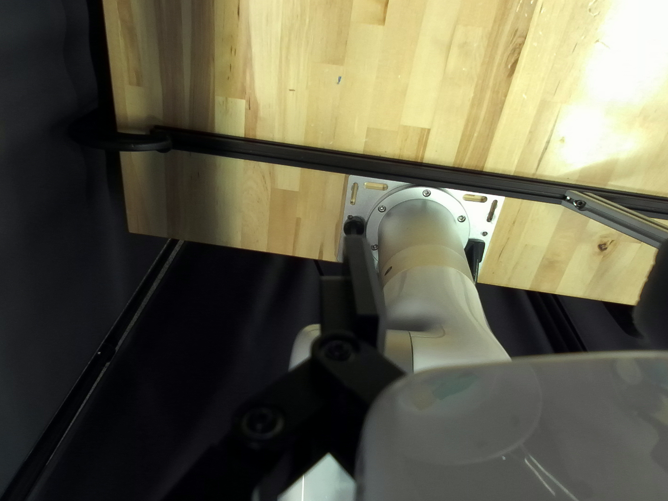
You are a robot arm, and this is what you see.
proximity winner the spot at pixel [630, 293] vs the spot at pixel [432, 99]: the spot at pixel [432, 99]
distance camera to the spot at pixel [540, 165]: 0.580 m
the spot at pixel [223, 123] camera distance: 0.573 m
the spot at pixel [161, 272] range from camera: 0.906 m
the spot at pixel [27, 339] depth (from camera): 0.578 m
